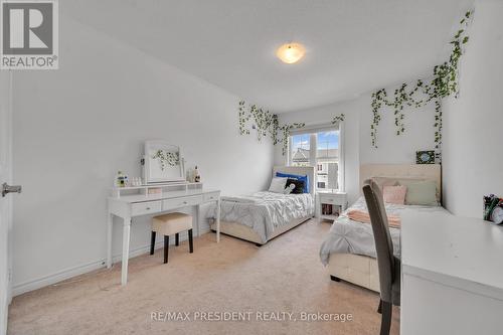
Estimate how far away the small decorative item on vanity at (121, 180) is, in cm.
214.6
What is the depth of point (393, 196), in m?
2.902
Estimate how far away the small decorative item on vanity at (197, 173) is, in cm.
295.1
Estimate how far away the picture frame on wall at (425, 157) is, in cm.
314.8
